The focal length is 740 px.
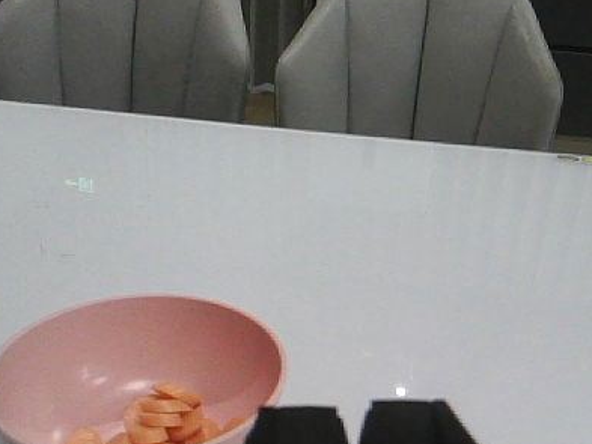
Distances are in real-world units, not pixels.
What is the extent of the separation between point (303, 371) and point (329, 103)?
34.91 inches

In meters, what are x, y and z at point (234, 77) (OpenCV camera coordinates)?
(-0.104, -0.245, 1.280)

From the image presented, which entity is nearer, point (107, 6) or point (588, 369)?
point (588, 369)

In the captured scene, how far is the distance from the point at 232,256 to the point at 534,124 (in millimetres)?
763

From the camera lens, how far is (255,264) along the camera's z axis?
0.583 metres

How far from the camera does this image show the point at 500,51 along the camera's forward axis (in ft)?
4.054

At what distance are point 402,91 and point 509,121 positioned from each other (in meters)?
0.201

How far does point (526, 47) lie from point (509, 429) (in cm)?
92.7

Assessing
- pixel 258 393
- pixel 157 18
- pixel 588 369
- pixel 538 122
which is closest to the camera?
pixel 258 393

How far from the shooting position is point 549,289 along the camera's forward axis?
1.855 ft

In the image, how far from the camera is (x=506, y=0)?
49.65 inches

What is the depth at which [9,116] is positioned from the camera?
35.92 inches

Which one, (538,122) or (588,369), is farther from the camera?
(538,122)

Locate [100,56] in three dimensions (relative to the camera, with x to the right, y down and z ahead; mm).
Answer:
(-356, -302, 1401)

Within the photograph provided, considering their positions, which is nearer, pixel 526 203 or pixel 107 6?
pixel 526 203

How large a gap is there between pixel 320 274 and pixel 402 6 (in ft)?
2.812

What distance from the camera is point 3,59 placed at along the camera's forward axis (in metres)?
1.324

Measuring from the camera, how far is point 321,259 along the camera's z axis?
1.958 ft

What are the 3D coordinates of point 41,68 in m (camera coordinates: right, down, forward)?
(-0.450, -0.271, 1.367)

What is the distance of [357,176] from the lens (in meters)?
0.785

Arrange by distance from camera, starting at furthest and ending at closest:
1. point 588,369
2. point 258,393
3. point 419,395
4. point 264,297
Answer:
point 264,297
point 588,369
point 419,395
point 258,393

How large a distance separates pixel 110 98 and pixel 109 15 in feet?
0.482

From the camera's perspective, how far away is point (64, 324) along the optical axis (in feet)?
1.286
